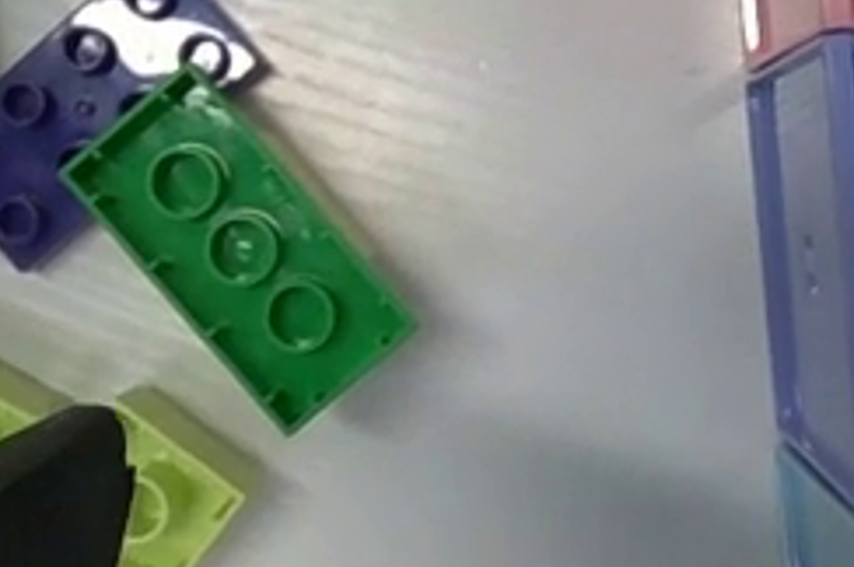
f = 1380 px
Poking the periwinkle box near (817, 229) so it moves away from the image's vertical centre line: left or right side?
left

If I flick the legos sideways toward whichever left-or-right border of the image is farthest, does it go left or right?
right

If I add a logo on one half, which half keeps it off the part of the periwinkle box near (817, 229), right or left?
left

